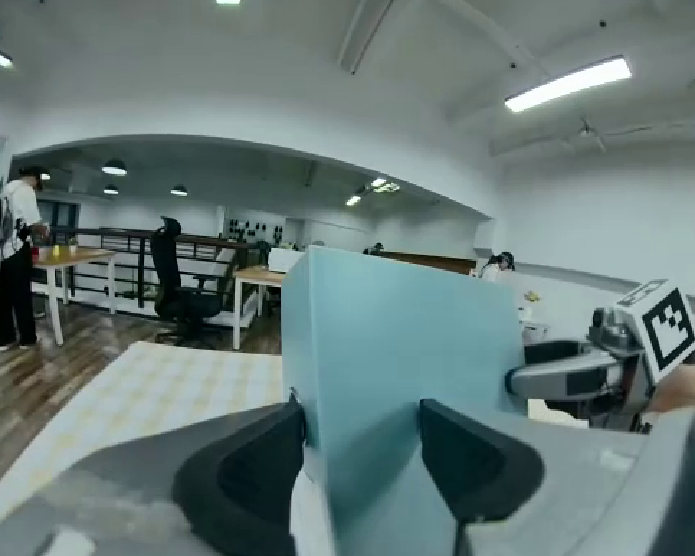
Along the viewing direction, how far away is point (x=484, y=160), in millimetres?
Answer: 2820 mm
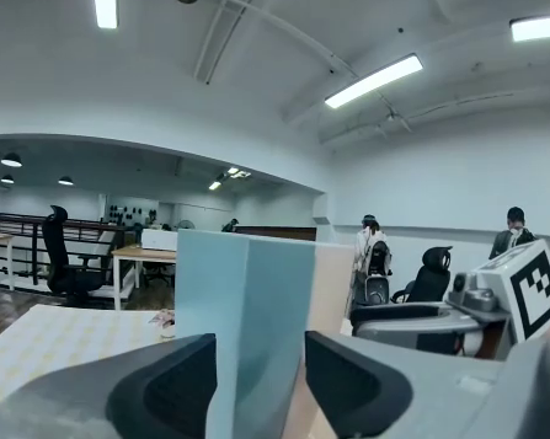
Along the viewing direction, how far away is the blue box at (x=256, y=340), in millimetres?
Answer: 98 mm
